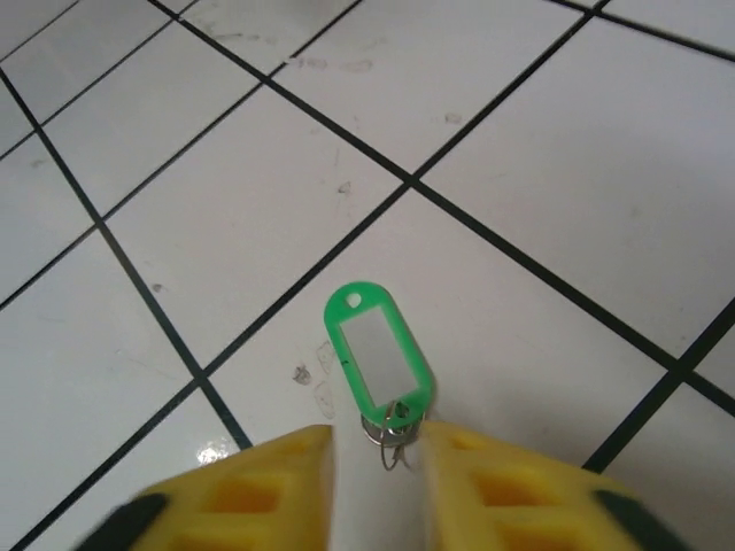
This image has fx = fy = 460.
[request] So how far away from us is the spot at <201, 237> in this picture, in inches?
[reply] 7.1
[request] Does the spot at <454, 505> sit beyond the 1 inch mark from the camera?
[reply] yes
[request] Which one's nearer, the spot at <28, 278> or the white tile at <482, 344>?
[reply] white tile at <482, 344>
[request] Less than 20 inches from the camera: is that where the spot at <75, 21> is?
[reply] yes
[request] How far is the spot at <477, 472> from me, looking through this camera, in inches?
[reply] 2.7
